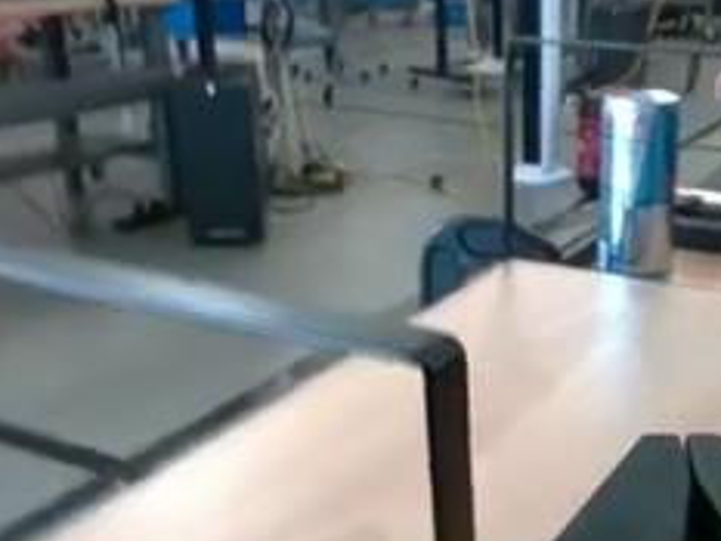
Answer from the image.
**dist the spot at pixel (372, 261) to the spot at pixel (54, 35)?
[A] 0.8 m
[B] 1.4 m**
[B]

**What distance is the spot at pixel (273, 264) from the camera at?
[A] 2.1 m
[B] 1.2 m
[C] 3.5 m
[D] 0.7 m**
[C]

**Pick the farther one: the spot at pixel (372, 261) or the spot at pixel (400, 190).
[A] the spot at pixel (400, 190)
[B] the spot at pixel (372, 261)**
[A]

